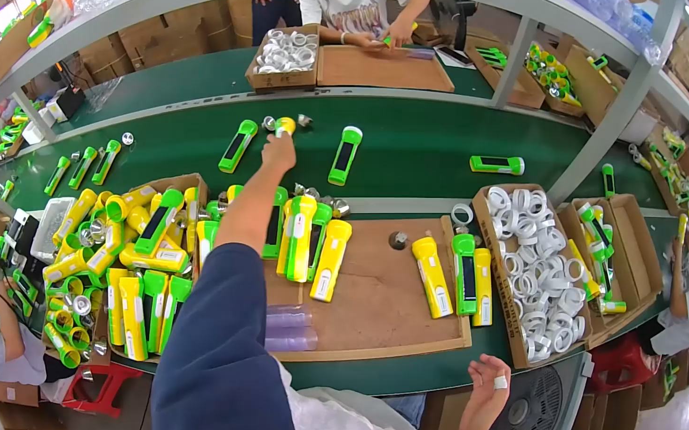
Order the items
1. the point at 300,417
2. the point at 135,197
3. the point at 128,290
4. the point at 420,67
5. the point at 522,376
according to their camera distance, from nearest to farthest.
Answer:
the point at 300,417
the point at 128,290
the point at 135,197
the point at 522,376
the point at 420,67

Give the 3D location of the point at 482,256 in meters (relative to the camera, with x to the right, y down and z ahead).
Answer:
(0.300, 0.087, 0.574)

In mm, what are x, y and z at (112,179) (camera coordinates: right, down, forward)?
(-771, -130, 740)

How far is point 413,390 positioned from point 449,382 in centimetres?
7.6

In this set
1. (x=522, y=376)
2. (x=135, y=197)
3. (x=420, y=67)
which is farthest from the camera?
(x=420, y=67)

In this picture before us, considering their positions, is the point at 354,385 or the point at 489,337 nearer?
the point at 354,385

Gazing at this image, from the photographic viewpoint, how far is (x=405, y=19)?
36.20 inches

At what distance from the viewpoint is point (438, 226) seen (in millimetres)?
653

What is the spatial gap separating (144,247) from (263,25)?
1842 millimetres

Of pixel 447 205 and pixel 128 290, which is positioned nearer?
pixel 128 290

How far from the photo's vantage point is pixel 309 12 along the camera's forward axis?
1.09 metres

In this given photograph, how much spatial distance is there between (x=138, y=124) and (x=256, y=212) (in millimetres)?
841

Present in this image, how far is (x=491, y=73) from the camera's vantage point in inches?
38.77

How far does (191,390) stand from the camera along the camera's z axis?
0.14m

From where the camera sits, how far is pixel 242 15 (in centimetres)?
185.8

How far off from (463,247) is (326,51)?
3.017 ft

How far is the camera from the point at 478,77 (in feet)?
3.40

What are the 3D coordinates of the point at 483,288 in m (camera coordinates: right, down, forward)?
(0.293, 0.151, 0.546)

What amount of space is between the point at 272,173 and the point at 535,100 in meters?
1.06

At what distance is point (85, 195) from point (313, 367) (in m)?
0.70

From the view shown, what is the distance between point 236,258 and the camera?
0.988 ft

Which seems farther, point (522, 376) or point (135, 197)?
point (522, 376)

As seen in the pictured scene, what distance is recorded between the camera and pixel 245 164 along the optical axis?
30.98 inches
